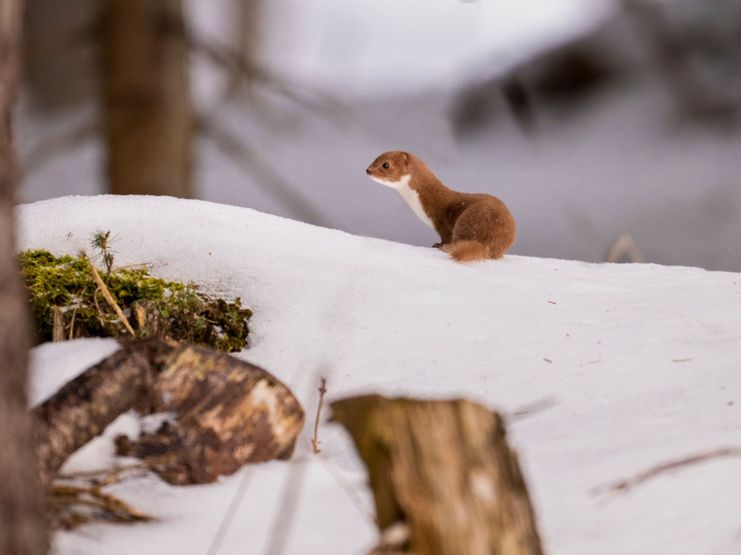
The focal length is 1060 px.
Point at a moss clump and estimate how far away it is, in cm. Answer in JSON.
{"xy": [132, 299], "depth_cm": 123.2}
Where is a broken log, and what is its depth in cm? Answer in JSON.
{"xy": [194, 403], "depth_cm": 89.5}
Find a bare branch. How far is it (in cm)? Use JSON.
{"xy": [319, 414], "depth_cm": 96.9}
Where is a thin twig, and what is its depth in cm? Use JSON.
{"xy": [110, 297], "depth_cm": 113.2}
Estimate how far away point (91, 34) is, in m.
1.625
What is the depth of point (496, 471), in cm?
64.8
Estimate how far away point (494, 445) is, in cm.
65.1
